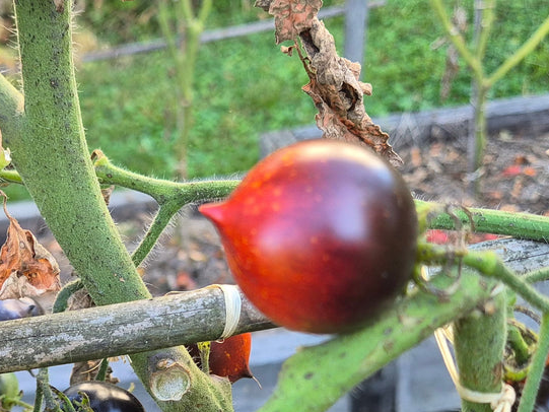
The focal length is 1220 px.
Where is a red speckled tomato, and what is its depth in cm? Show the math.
Position in the image: (320, 235)
Edge pixels: (202, 213), (415, 249)
Size in the image = √((415 − 202)² + (249 − 213)²) = 216 px
Physical size ≈ 4.4 cm
Distance = focal length × physical size ÷ size in the image = 1220 × 4.4 ÷ 216 = 24.9 cm
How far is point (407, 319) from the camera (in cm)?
25.4
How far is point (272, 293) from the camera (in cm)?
25.3
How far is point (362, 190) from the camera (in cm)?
24.7
